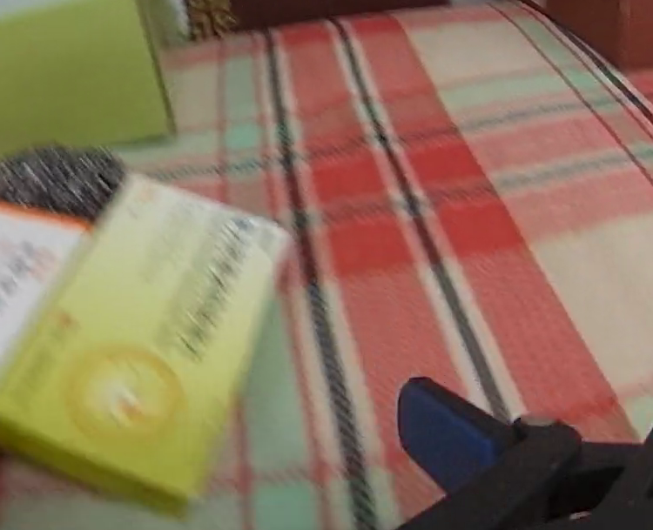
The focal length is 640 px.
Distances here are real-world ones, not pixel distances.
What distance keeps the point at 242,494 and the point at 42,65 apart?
235mm

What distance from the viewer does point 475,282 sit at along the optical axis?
0.25 metres

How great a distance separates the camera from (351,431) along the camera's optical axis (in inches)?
7.98

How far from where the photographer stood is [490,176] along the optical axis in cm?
29.9

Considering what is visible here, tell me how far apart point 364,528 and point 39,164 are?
0.21 metres

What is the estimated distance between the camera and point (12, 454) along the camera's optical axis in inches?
7.68

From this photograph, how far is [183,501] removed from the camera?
0.562ft

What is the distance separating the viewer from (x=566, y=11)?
1.313ft

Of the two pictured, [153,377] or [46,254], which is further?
[46,254]

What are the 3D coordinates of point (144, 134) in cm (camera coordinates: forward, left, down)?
(33.4, 9.7, -7.1)

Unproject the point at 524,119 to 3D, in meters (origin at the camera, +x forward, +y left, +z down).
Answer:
(0.331, -0.109, -0.075)

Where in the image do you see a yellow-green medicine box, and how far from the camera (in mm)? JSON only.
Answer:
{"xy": [134, 345], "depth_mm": 195}

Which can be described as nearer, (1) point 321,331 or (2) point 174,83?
(1) point 321,331

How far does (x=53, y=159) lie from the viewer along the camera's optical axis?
0.27 m

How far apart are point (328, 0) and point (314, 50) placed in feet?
0.28

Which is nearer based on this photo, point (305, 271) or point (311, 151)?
point (305, 271)

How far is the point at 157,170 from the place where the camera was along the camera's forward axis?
32.3 cm

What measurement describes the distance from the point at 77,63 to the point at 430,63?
209mm
